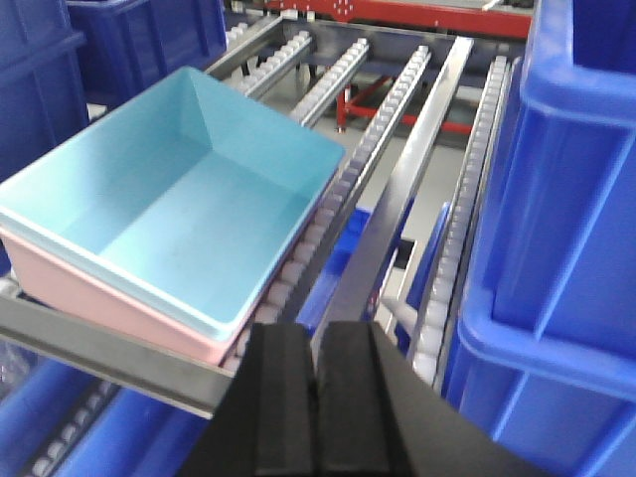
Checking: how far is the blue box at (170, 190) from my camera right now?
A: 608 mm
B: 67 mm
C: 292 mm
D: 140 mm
A
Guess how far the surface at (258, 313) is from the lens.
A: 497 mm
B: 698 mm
A
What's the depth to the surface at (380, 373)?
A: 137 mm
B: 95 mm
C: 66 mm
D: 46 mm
B
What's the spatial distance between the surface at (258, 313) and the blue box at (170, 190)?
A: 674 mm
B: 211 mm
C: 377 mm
B
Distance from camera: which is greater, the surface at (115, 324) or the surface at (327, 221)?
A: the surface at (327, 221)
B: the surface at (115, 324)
A
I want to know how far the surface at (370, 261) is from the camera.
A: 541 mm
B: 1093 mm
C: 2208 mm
A
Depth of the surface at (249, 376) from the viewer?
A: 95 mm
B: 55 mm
A
